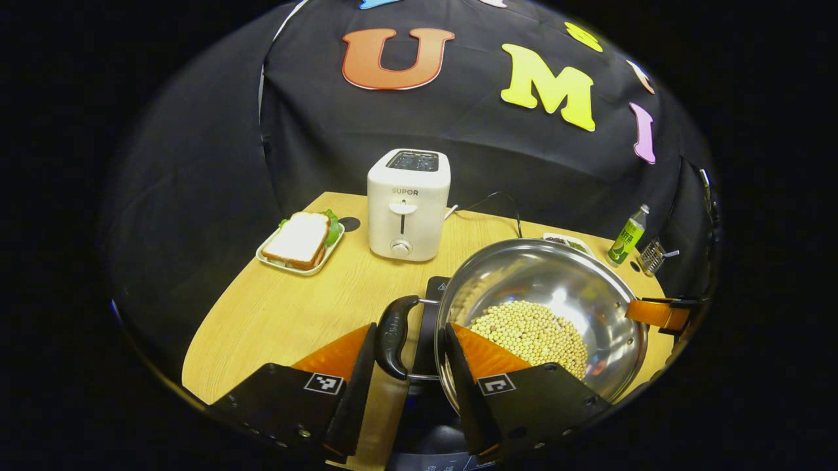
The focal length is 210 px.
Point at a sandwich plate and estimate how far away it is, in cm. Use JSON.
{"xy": [330, 249], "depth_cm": 31.0}
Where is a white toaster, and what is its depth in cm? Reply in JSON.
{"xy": [408, 177], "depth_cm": 24.6}
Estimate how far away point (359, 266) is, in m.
0.305
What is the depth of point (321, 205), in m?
0.453
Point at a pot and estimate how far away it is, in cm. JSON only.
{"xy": [533, 270], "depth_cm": 21.9}
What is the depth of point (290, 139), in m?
0.438
